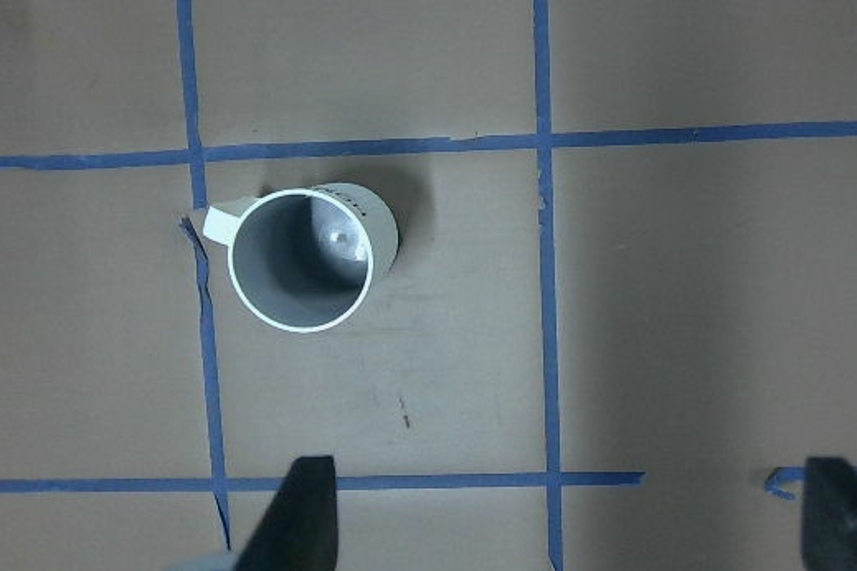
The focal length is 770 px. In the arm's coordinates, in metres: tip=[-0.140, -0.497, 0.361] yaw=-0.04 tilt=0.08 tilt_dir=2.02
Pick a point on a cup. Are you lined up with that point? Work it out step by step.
Cup: pixel (311, 248)
Spot straight below the gripper: (547, 259)
Error right in the image ≈ -0.164 m
Error up in the image ≈ 0.011 m
Image right, in the arm's axes = (cos(yaw), sin(yaw)) = (cos(-0.04), sin(-0.04)) = (0.999, -0.040)
Image up, in the arm's axes = (-sin(yaw), cos(yaw)) = (0.040, 0.999)
Move = error right × image right + error up × image up = -0.164 × (0.999, -0.040) + 0.011 × (0.040, 0.999) = (-0.163, 0.018) m
Target = tip + move = (-0.140, -0.497) + (-0.163, 0.018) = (-0.303, -0.479) m
Distance to move = √((-0.163)² + 0.018²) = 0.164 m
Lined up (within 0.02 m)? 0.164 ≥ 0.02, so no
